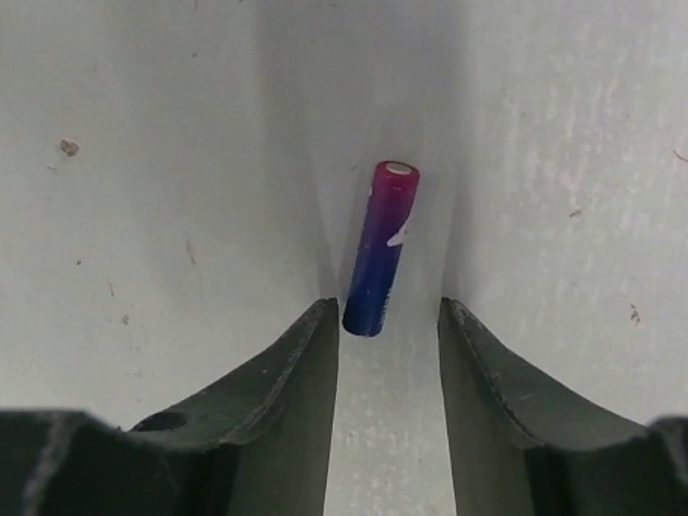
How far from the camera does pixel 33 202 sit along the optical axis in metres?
0.149

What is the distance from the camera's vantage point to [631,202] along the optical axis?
0.429 ft

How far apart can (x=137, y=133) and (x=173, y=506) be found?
10.5 centimetres

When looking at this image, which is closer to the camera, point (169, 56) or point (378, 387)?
point (169, 56)

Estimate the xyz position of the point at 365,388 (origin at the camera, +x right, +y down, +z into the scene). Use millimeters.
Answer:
(6, 36, 163)

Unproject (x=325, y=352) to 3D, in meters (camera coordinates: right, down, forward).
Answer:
(-0.004, 0.020, 0.126)

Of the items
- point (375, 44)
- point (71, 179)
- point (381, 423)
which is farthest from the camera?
point (381, 423)

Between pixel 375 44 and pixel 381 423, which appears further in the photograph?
pixel 381 423

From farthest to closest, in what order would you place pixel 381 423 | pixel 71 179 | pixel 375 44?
pixel 381 423
pixel 71 179
pixel 375 44

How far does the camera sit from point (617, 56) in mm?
117

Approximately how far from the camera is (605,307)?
5.65 inches

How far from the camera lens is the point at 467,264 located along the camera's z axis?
0.469 ft

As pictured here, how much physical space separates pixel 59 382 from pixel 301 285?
8.0 centimetres

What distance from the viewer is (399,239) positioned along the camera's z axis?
0.136m

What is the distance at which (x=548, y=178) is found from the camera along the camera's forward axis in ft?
0.429

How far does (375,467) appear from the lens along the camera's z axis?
0.577ft

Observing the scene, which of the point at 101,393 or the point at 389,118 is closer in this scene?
the point at 389,118

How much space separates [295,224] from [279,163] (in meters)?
0.016

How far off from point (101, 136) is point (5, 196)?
1.24 inches

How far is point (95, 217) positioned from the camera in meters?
0.149

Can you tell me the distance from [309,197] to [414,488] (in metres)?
0.097

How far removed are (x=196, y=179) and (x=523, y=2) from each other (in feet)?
0.271

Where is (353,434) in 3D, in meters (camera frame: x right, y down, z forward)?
(0.003, 0.051, 0.171)
